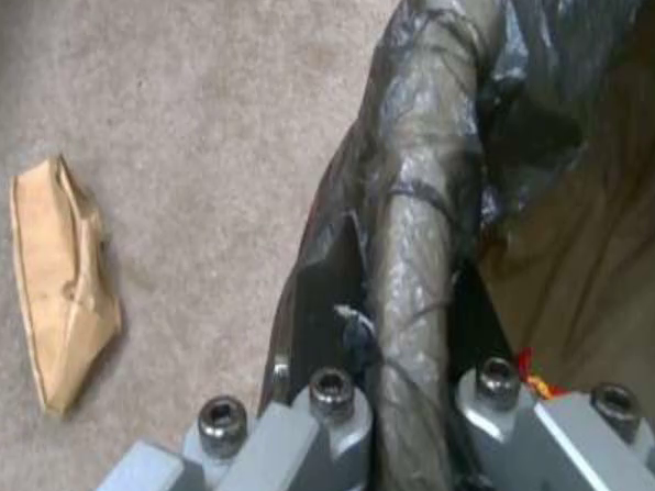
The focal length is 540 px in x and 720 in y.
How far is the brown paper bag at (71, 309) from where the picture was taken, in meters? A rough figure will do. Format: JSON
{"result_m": 0.48}
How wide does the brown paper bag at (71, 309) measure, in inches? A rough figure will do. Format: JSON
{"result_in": 3}
